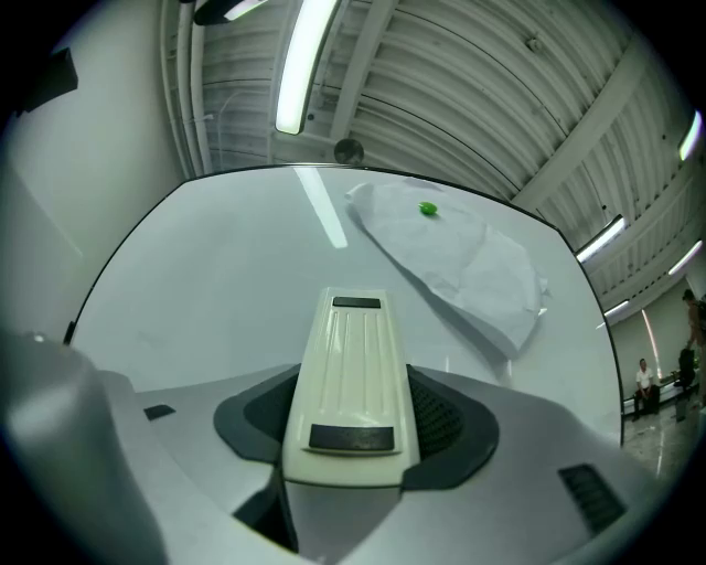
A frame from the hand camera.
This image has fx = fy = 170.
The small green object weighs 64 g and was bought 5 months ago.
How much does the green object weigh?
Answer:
The green object weighs 64 g.
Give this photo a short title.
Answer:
Gripper facing a small green object
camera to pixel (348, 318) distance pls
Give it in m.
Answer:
0.100 metres
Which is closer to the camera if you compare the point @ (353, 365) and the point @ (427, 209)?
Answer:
The point @ (353, 365)
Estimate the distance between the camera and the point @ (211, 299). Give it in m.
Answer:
0.142 metres
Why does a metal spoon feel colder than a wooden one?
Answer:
Metal conducts heat away from your hand faster than wood does.
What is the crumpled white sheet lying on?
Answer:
It is lying on a glossy white surface.
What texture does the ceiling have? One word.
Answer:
Ribbed
